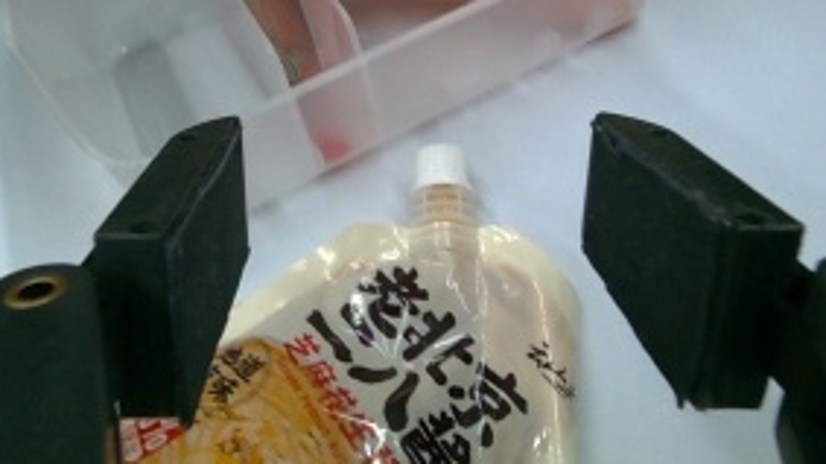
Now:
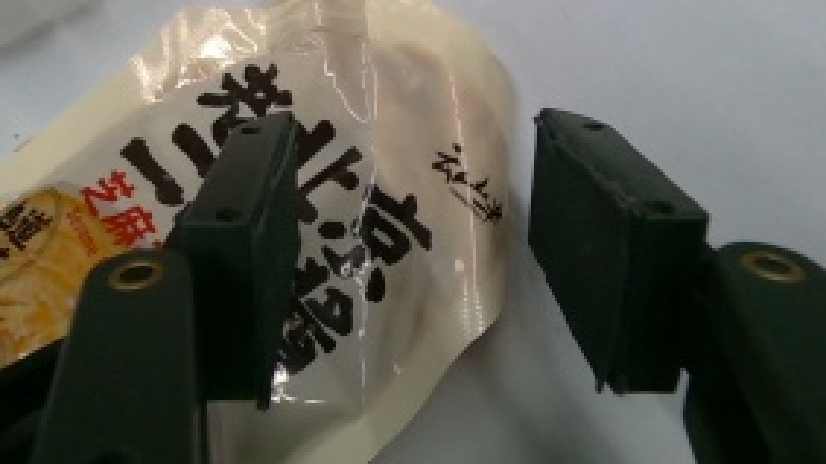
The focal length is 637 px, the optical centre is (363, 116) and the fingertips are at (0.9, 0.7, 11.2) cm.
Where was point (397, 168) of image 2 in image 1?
[501, 353]
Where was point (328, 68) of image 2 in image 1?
[452, 277]
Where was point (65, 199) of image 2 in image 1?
[273, 349]
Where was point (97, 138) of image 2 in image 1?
[286, 305]
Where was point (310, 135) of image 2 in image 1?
[439, 322]
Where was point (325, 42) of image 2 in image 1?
[451, 258]
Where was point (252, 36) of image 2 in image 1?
[397, 246]
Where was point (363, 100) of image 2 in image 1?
[476, 302]
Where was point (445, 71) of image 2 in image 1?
[534, 288]
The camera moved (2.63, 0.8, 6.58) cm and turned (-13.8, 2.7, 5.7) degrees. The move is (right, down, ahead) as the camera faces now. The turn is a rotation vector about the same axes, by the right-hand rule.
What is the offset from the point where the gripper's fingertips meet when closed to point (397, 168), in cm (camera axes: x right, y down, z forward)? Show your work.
Same point in image 1: (501, 353)
Lens distortion: small
With the camera's turn undone = (501, 353) rotated by (13.8, -2.7, -5.7) degrees = (477, 176)
Disparity in x = 477 − 397 = 80 px
Pixels from centre = 477 − 363 = 114 px
Depth = (focal length × move right − pixels from centre × move ahead) ÷ disparity = (637 × 2.63 − 114 × 6.58) ÷ 80 = (1675.31 − 750.12) ÷ 80 = 925.19 ÷ 80 = 11.6 cm
Right of the camera = (x − centre x) × depth ÷ focal length = (397 − 363) × 11.6 ÷ 637 = 0.6 cm
Down from the camera = (y − centre y) × depth ÷ focal length = (168 − 116) × 11.6 ÷ 637 = 0.9 cm
Offset = (right, down, depth) − fingertips = (0.6, 0.9, 11.6) − (0.9, 0.7, 11.2) = (-0.3, 0.2, 0.4) cm
Between the fingers? yes
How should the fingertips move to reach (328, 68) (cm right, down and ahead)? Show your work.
Same point in image 1: (452, 277)
Lens distortion: small
With the camera's turn undone = (452, 277) rotated by (13.8, -2.7, -5.7) degrees = (427, 112)
Disparity in x = 427 − 328 = 99 px
Pixels from centre = 427 − 363 = 64 px
Depth = (focal length × move right − pixels from centre × move ahead) ÷ disparity = (637 × 2.63 − 64 × 6.58) ÷ 99 = (1675.31 − 421.12) ÷ 99 = 1254.19 ÷ 99 = 12.7 cm
Right of the camera = (x − centre x) × depth ÷ focal length = (328 − 363) × 12.7 ÷ 637 = -0.7 cm
Down from the camera = (y − centre y) × depth ÷ focal length = (68 − 116) × 12.7 ÷ 637 = -1.0 cm
Offset = (right, down, depth) − fingertips = (-0.7, -1.0, 12.7) − (0.9, 0.7, 11.2) = (-1.6, -1.7, 1.5) cm
Between the fingers? no
